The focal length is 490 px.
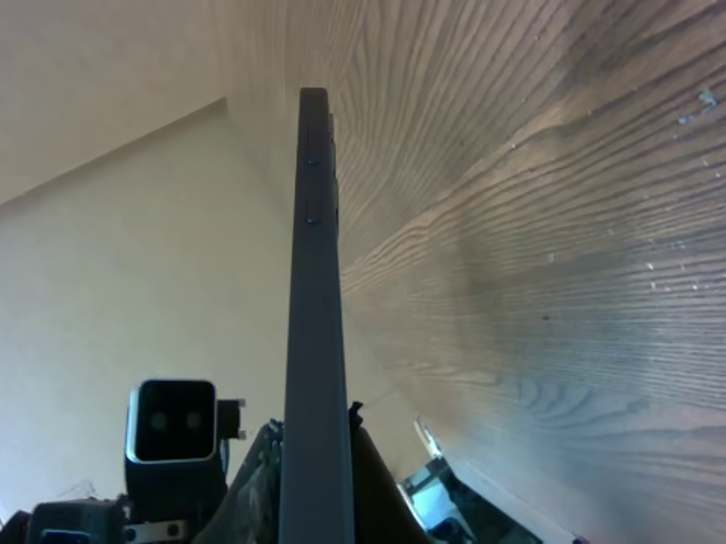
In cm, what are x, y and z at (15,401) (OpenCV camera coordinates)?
(-59.3, 22.1, 79.5)

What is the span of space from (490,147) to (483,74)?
0.140 ft

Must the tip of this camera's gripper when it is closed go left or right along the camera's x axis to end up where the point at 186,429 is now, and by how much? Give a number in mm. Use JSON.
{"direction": "left", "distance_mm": 86}

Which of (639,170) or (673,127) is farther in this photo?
(639,170)

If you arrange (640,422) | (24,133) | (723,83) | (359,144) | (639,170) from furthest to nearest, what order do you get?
(24,133), (359,144), (640,422), (639,170), (723,83)

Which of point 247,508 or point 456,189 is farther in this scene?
point 456,189

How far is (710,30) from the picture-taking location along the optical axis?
0.157 meters

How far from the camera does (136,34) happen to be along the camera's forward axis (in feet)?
1.899

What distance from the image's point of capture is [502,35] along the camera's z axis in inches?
8.99

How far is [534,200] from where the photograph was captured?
27.5 centimetres

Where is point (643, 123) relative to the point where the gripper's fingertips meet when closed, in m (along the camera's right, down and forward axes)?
(0.113, -0.091, 0.098)

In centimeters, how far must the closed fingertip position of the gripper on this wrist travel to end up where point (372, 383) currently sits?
85.5

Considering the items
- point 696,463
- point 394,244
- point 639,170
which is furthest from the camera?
point 394,244

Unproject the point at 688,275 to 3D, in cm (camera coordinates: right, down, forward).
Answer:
(13.6, 0.2, 21.4)

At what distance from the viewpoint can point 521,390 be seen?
17.22 inches

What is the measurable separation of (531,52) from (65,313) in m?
0.864

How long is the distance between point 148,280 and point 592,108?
31.92 inches

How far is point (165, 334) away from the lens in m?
0.853

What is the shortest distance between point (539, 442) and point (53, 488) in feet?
2.592

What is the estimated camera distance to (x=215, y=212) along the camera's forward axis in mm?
897

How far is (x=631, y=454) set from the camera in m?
0.333

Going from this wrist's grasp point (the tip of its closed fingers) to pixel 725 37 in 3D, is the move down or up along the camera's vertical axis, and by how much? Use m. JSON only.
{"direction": "up", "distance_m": 0.106}

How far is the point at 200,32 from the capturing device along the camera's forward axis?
2.143 feet

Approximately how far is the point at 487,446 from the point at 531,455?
0.125m

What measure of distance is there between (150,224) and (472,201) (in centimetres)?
70.9

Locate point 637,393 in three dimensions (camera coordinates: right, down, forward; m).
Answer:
(0.157, 0.070, 0.291)

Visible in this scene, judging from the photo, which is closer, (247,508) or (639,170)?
(247,508)
